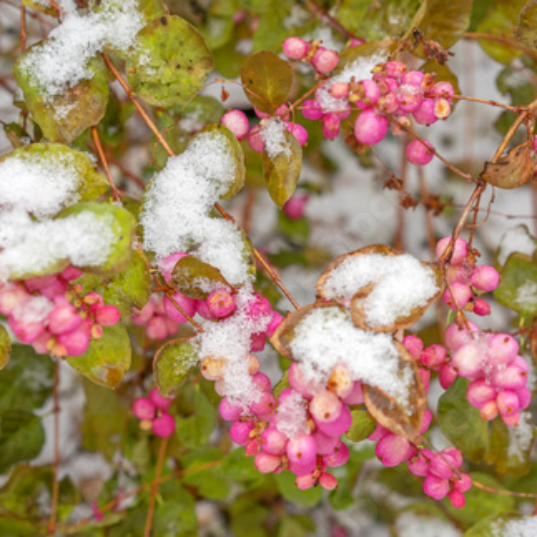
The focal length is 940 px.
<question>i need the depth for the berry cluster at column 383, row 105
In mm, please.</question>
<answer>268 mm</answer>
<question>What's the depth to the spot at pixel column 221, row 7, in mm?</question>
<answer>365 mm</answer>
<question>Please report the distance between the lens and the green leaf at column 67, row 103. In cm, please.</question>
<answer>27.0 cm</answer>
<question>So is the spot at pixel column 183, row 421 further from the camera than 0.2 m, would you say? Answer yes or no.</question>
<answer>yes</answer>
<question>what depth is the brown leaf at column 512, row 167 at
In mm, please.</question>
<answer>252 mm</answer>
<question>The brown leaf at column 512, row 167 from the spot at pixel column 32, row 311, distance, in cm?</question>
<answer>12.8 cm</answer>
